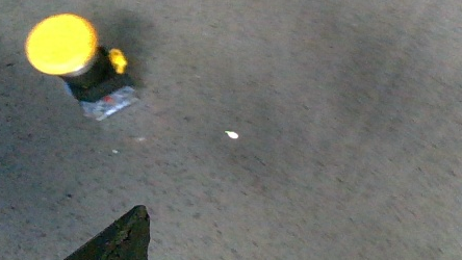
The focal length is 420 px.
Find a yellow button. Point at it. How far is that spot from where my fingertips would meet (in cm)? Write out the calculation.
Where the fingertips would meet: pixel (320, 220), depth ≈ 10.0 cm
Yellow button: pixel (61, 44), depth ≈ 21.1 cm
Ahead = object depth − fingertip depth = 21.1 − 10.0 = 11.1 cm
Right of the fingertips ≈ -12.4 cm
Down from the fingertips ≈ -6.5 cm
Straight-line distance = √(ahead² + right² + down²) = √(11.1² + (-12.4)² + (-6.5)²) = 17.9 cm
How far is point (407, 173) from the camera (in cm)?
26.9
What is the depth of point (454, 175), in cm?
27.0
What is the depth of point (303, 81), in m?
0.289
